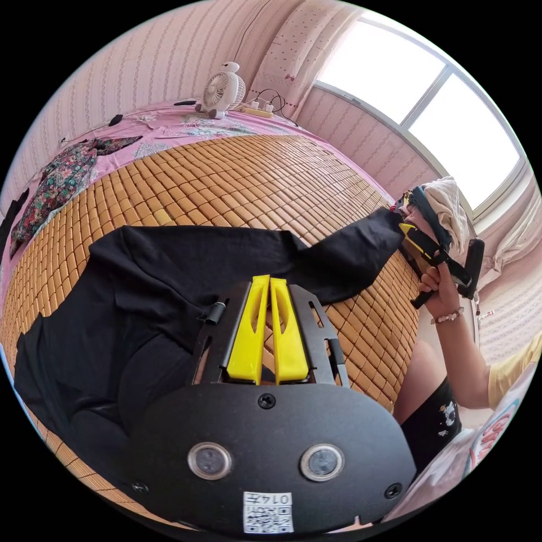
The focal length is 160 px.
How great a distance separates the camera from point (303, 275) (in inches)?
11.82

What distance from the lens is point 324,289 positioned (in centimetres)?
30.1

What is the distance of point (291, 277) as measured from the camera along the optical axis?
0.951 ft

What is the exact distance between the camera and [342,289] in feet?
1.03
